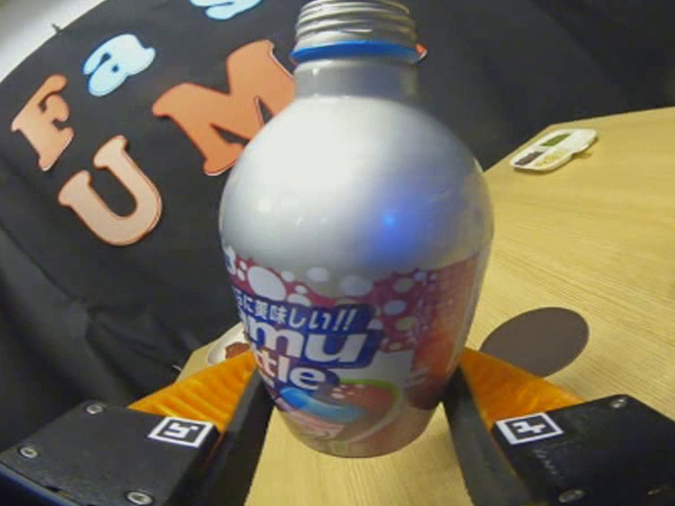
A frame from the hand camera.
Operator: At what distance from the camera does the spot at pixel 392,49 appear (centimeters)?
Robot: Somewhere near 7.0 cm.
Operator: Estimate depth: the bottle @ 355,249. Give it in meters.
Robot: I'd estimate 0.069 m.
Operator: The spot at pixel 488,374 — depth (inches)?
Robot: Around 4.3 in.
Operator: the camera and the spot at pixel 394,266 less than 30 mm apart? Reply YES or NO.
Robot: NO
